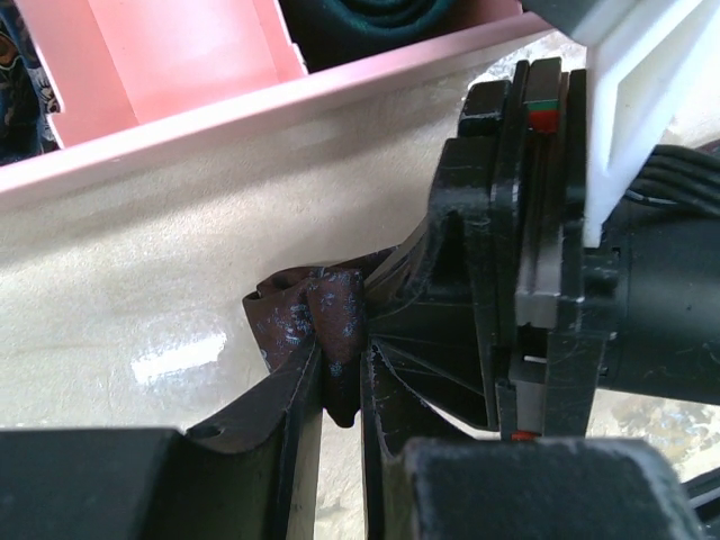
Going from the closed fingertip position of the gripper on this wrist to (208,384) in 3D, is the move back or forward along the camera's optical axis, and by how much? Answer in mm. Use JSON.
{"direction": "forward", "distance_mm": 45}

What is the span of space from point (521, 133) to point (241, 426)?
7.8 centimetres

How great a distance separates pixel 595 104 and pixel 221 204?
0.490ft

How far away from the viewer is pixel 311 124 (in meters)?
0.184

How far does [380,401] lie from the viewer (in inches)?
3.51

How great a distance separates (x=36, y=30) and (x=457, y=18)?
0.110 meters

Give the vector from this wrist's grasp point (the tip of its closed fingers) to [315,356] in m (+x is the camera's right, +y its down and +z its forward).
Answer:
(-0.006, -0.002, -0.027)

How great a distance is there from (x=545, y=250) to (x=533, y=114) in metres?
0.038

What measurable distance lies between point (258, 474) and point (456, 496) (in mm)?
30

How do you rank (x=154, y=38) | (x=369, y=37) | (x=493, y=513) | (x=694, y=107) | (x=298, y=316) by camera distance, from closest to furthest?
1. (x=493, y=513)
2. (x=369, y=37)
3. (x=298, y=316)
4. (x=154, y=38)
5. (x=694, y=107)

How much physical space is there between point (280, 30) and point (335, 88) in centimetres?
3.0

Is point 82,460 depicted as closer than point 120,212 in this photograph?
Yes

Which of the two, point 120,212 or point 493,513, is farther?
point 120,212

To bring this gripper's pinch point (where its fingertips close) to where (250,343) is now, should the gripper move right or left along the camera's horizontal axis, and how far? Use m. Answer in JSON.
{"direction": "left", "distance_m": 0.044}

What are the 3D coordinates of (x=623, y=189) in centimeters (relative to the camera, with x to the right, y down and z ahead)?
(4.4, -1.4, 7.4)

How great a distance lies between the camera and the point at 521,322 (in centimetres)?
7.5

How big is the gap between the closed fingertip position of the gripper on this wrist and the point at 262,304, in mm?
32

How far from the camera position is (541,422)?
11.5 cm

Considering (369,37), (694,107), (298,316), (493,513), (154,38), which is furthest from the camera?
(694,107)

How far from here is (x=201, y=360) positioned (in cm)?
19.1

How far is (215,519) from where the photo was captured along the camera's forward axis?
4.7 centimetres

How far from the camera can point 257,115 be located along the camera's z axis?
103 millimetres

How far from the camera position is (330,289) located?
12.5 cm

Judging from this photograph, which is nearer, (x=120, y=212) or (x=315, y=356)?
(x=315, y=356)

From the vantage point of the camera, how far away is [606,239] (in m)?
0.083

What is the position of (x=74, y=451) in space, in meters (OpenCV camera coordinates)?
(-0.022, 0.013, 0.032)

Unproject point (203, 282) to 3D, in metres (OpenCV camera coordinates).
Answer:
(-0.070, 0.004, 0.186)
